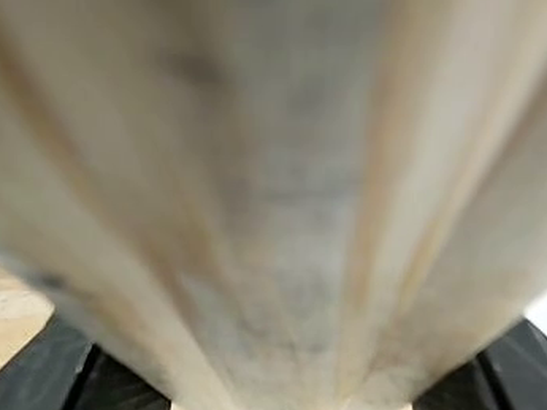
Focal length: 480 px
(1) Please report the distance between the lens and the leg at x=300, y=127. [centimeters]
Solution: Roughly 4.3 cm
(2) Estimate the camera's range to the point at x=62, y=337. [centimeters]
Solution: Roughly 6.7 cm
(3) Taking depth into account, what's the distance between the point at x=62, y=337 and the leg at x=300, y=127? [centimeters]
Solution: Roughly 4.6 cm
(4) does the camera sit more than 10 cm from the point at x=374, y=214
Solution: No
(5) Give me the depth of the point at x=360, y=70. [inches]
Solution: Roughly 1.6 in
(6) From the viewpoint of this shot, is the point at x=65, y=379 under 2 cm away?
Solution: No
